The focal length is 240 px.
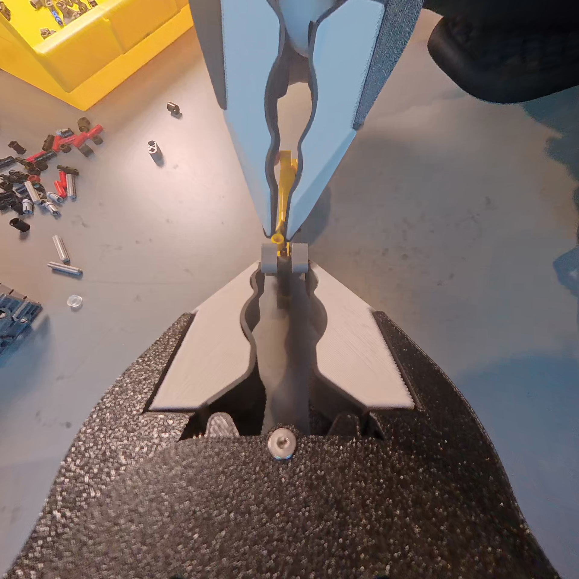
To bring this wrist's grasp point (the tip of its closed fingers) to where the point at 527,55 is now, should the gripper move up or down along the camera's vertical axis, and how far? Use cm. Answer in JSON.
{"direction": "up", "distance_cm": 19.1}

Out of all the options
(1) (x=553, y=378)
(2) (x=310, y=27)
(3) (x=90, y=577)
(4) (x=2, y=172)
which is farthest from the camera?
(4) (x=2, y=172)

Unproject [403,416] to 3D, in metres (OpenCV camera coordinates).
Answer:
(0.029, 0.032, 0.062)

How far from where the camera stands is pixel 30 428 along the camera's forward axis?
14.2 centimetres

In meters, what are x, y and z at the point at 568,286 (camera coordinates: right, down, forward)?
(0.189, -0.002, 0.165)

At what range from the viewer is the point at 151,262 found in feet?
0.58

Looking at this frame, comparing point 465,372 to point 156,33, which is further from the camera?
point 156,33

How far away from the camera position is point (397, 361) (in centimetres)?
7.6

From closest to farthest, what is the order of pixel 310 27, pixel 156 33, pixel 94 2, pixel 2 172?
pixel 310 27, pixel 2 172, pixel 156 33, pixel 94 2

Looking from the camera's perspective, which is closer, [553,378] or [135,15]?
[553,378]

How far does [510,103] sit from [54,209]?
403 millimetres

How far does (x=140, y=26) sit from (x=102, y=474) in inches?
13.15

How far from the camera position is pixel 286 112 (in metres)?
0.23

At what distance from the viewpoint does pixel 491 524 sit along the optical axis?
0.146 ft

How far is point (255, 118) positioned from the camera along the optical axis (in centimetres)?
11.4

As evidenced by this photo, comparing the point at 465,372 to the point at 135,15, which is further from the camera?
the point at 135,15

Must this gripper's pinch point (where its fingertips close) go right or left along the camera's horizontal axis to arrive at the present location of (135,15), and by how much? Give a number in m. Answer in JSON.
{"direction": "left", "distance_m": 0.133}

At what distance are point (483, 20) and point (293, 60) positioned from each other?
0.766ft

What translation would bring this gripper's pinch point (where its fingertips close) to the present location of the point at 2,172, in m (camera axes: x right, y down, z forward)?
(-0.246, -0.086, 0.055)

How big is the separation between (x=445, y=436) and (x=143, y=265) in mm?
194

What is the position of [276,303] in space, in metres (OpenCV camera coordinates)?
(-0.009, 0.009, 0.166)

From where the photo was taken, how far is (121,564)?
0.123 ft

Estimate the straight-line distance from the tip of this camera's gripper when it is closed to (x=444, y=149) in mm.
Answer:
178

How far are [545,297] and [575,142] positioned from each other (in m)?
0.15

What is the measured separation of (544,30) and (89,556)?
430 mm

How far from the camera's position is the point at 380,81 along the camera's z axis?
104 millimetres

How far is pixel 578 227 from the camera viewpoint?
180 mm
